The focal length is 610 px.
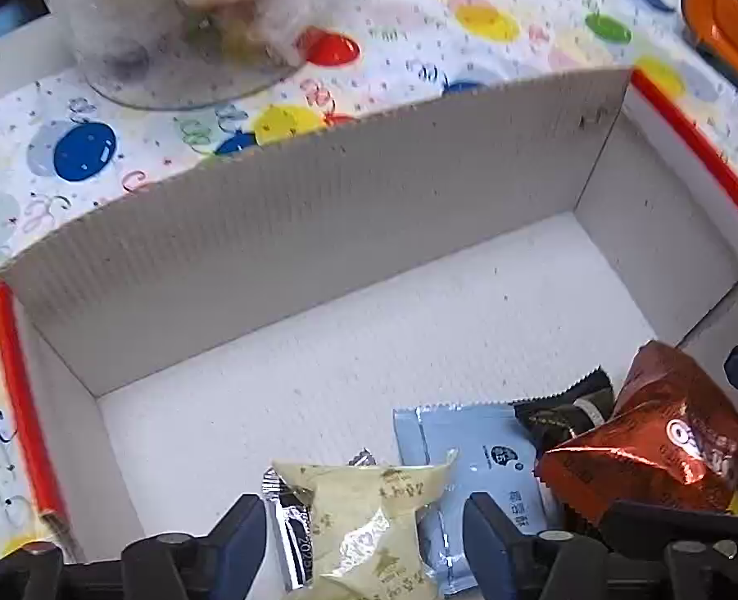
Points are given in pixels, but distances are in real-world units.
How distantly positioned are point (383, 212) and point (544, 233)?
111 millimetres

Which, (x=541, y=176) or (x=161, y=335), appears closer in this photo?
(x=161, y=335)

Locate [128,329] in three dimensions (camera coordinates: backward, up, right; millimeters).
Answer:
(-242, -11, -100)

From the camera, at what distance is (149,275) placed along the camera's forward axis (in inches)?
8.85

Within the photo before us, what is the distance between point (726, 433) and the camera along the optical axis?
0.20 m

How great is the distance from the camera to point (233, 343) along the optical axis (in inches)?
11.27

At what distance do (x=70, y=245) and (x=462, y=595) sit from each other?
7.98 inches

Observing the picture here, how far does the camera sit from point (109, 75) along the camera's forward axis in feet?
1.21

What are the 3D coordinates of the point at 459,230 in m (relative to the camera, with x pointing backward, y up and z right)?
(-0.303, 0.035, 0.045)

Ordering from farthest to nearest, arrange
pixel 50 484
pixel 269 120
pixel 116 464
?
1. pixel 269 120
2. pixel 116 464
3. pixel 50 484

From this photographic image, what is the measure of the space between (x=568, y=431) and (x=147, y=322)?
0.18 meters

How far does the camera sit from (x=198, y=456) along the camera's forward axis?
0.848 ft

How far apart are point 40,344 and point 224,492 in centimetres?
10.1

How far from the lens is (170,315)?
0.818 ft

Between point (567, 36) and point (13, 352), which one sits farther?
point (567, 36)

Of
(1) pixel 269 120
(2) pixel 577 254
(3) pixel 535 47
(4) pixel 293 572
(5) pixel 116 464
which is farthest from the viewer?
(3) pixel 535 47

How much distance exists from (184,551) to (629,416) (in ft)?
0.55

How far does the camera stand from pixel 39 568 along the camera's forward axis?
8.0 centimetres

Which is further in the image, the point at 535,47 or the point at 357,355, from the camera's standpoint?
the point at 535,47

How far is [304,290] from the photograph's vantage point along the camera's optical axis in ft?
0.93

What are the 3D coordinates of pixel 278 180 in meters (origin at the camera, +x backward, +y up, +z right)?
(-0.221, 0.044, -0.033)

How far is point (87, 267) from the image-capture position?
20.5 cm

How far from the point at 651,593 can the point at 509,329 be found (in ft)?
0.72
